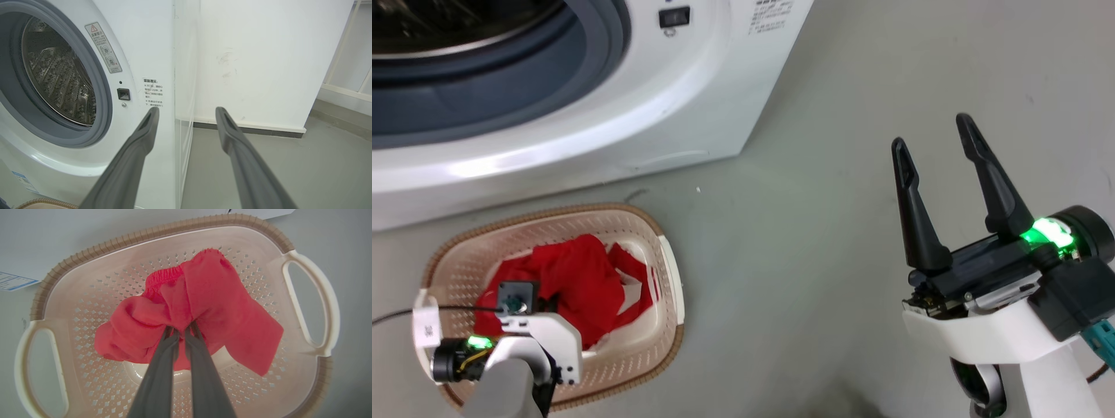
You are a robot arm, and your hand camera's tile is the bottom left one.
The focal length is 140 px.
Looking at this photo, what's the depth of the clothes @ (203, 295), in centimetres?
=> 10.1
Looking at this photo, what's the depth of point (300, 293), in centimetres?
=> 30.4
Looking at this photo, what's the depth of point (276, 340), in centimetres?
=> 12.5
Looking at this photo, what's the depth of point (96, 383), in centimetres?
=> 20.5
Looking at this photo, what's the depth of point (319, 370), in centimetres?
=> 14.5
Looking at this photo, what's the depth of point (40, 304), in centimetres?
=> 14.7
